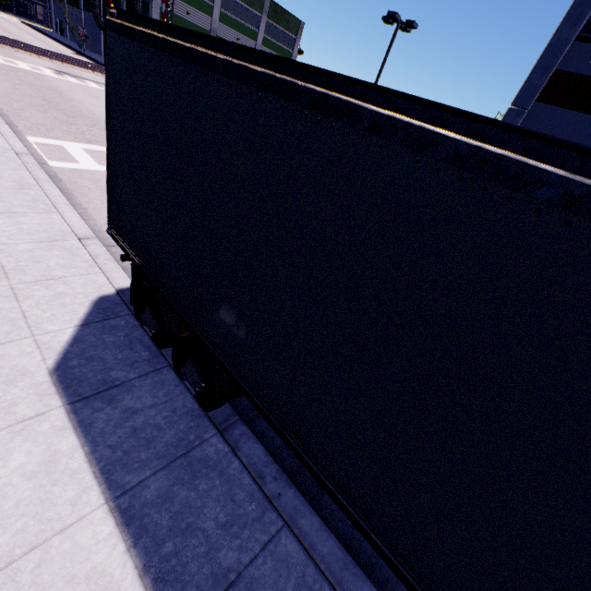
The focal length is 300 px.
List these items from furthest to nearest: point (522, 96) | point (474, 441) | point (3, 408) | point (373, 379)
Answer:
point (522, 96) → point (3, 408) → point (373, 379) → point (474, 441)

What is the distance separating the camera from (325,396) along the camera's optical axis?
237 centimetres

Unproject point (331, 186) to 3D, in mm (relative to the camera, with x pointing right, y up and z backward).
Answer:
(239, 717, -1936)

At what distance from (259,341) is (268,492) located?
1.84m

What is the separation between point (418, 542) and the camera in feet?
6.81

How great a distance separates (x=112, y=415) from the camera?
3459 mm

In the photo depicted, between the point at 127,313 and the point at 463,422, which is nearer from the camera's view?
the point at 463,422

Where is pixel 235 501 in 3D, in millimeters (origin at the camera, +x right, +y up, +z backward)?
(-643, -2195, -3143)

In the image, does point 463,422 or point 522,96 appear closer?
point 463,422

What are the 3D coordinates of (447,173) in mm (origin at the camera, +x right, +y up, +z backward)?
(765, 616, -1488)

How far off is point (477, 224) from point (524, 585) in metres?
2.03

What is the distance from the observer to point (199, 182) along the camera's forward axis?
9.46ft

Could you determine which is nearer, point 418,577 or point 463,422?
point 463,422

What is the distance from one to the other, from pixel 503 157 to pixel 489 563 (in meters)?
2.28

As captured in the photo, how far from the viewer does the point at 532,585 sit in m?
1.64

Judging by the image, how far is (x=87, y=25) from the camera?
1891 inches

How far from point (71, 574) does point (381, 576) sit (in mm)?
2954

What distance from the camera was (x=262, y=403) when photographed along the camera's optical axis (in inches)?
116

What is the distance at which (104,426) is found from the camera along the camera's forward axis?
3.34 metres

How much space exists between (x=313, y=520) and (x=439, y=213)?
337 cm

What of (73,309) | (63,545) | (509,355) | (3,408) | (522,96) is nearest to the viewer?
(509,355)

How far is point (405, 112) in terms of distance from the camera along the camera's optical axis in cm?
159

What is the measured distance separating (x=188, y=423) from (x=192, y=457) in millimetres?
427
